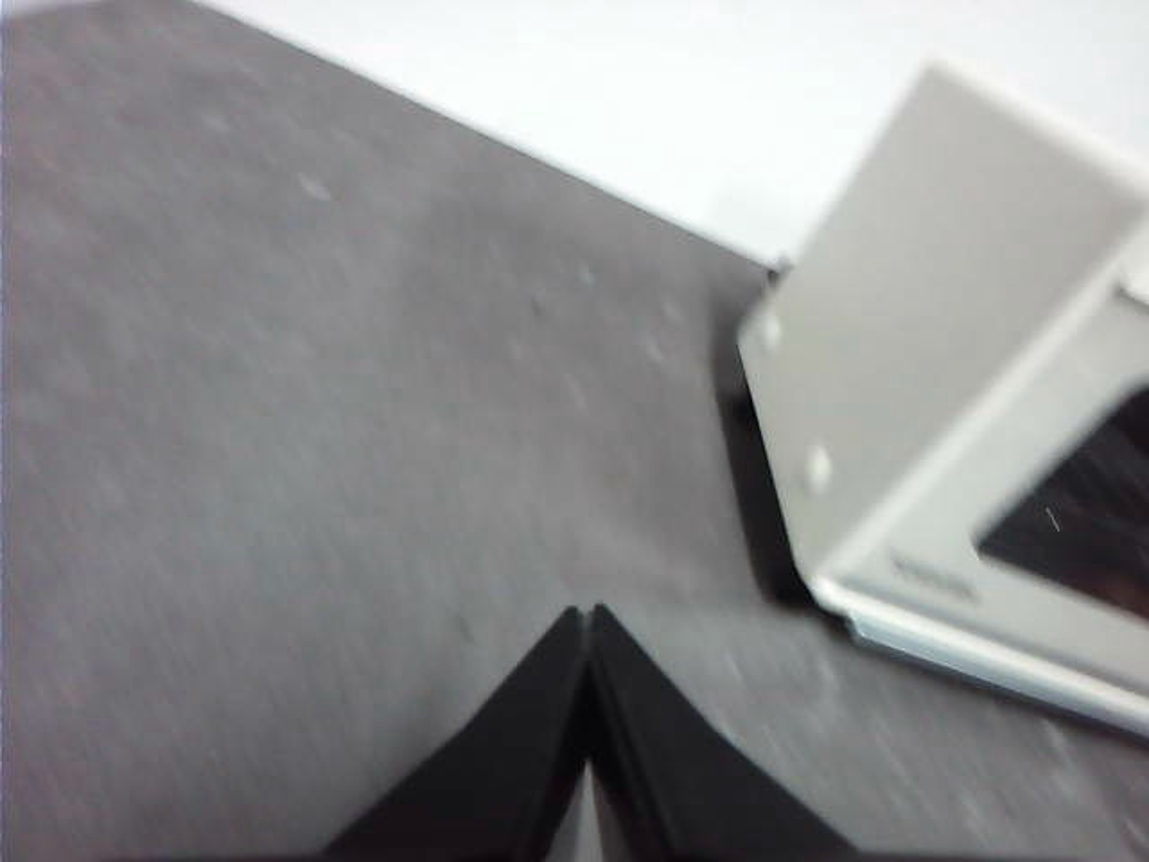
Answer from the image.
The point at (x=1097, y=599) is 7.2cm above the work surface.
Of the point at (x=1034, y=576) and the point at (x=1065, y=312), the point at (x=1065, y=312) is higher.
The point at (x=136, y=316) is 0.0cm above the work surface.
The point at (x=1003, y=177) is 17.9cm above the work surface.
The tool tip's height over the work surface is 11.7cm.
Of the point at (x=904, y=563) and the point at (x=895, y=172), the point at (x=895, y=172) is higher.
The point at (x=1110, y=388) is 14.7cm above the work surface.
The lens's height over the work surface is 20.3cm.
